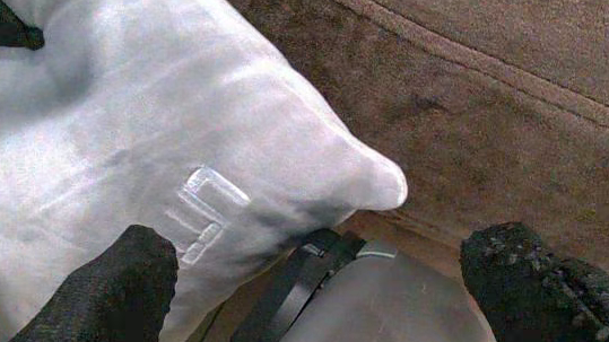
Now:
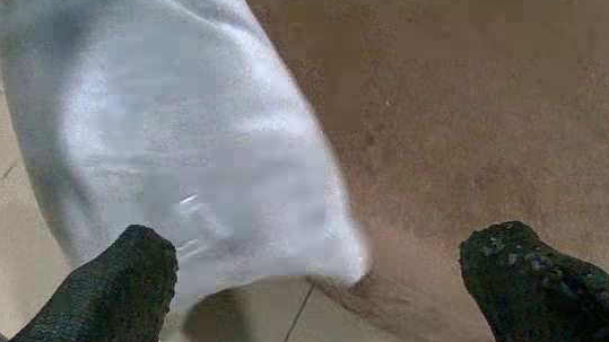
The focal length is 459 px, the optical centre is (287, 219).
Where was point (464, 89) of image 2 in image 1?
out of view
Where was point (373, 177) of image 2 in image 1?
out of view
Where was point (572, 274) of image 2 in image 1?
on the gripper
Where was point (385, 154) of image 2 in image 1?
out of view
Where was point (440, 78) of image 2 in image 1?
out of view
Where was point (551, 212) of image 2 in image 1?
out of view
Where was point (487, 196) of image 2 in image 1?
out of view
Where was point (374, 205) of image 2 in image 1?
out of view
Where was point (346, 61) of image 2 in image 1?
out of view
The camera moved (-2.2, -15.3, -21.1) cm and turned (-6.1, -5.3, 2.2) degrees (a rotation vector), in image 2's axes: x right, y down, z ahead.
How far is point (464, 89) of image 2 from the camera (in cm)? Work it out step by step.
Match in image 1: out of view, so can't triangulate
Estimated depth ≈ 35.9 cm
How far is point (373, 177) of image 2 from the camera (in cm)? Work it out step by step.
Match in image 1: out of view, so can't triangulate
Estimated depth ≈ 35.0 cm
